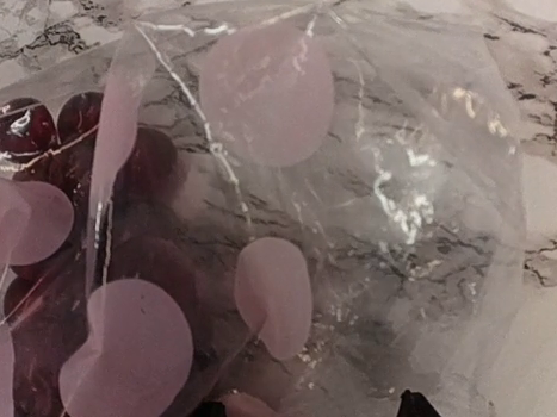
* **3D distance between pixel (x=395, y=50) and pixel (x=200, y=205):** 74 mm
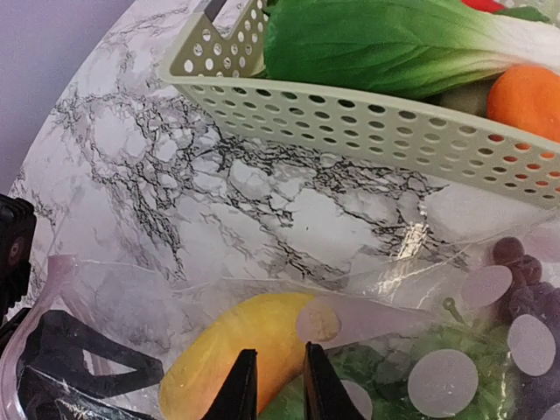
* **3D distance between pixel (x=226, y=213) and pixel (x=227, y=214):** 2 mm
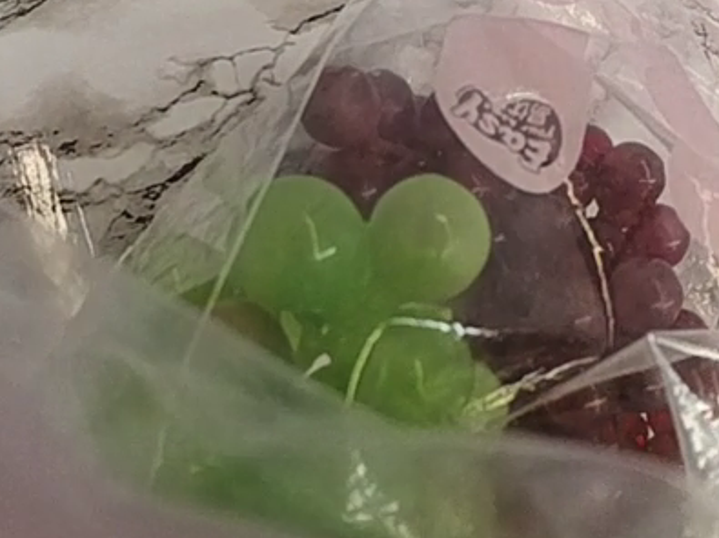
* **3D distance between pixel (x=352, y=429) and pixel (x=84, y=117):** 109 mm
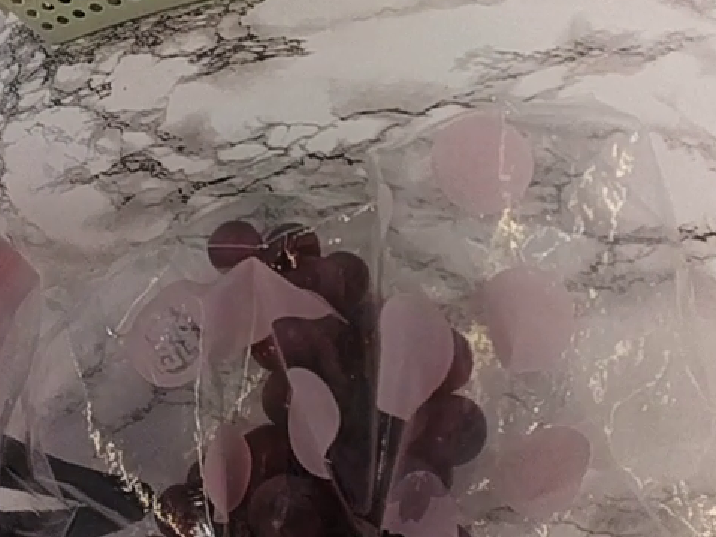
* **3D distance between pixel (x=175, y=168) and pixel (x=286, y=84):** 66 mm
